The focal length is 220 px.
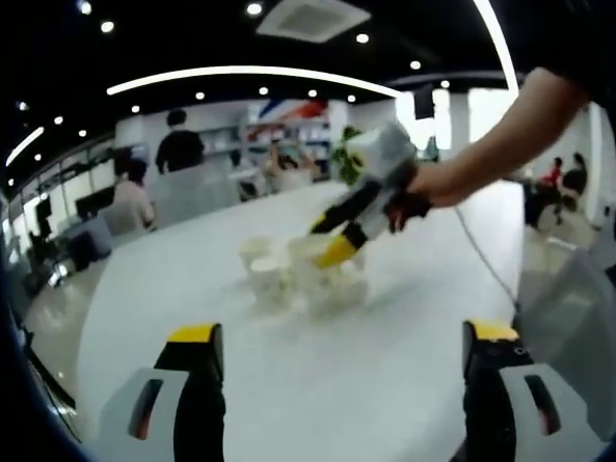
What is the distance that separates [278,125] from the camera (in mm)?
4975

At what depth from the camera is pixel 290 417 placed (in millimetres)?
180

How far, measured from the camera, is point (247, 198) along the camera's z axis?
2.833 metres

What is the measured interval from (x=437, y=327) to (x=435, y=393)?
0.376 feet

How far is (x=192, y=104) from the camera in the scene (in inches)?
150.44

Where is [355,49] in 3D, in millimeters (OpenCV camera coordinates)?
(745, -3385, 3020)

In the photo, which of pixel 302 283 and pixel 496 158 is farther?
pixel 302 283

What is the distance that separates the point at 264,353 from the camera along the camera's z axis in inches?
10.83

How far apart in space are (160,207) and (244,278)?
0.803m

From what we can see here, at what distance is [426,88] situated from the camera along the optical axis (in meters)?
1.643

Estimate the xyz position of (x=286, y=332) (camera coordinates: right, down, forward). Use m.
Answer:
(-0.037, 0.153, 0.311)

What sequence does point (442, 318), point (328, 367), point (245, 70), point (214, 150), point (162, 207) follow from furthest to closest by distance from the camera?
point (214, 150) > point (245, 70) > point (162, 207) > point (442, 318) > point (328, 367)

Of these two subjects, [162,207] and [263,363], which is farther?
[162,207]

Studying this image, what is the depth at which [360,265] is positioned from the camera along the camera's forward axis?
0.433 metres

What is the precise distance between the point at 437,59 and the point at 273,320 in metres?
5.090

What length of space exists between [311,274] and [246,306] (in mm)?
171

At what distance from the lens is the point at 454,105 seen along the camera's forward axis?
12.553ft
